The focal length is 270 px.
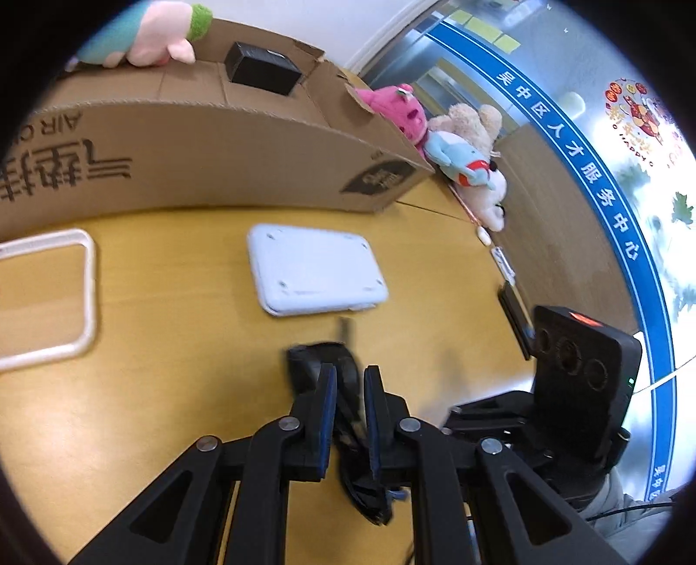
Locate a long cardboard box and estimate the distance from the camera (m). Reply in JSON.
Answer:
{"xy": [195, 147], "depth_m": 0.108}

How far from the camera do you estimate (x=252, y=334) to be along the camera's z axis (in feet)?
0.500

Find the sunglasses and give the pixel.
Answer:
(320, 357)

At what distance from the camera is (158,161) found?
10.2 cm

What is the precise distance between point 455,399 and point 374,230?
0.660ft

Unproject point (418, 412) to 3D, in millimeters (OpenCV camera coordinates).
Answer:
(59, 96, 211)

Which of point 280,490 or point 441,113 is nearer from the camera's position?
point 280,490

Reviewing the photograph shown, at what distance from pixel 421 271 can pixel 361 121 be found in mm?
219

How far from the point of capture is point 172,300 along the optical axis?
0.127 m

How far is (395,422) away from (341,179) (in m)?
0.185

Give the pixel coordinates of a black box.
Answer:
(260, 67)

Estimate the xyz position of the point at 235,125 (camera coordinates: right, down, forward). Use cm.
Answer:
(-5.9, -9.1, 10.8)

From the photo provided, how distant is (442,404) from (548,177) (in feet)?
2.279

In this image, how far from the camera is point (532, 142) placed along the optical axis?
0.527 m

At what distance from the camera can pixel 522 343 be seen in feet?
1.524

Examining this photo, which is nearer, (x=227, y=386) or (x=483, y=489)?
(x=483, y=489)

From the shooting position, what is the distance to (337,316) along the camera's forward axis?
0.657ft

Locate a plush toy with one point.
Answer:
[147, 34]

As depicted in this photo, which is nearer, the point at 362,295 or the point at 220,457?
the point at 220,457

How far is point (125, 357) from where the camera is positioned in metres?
0.098

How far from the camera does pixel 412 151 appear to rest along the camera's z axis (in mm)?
269
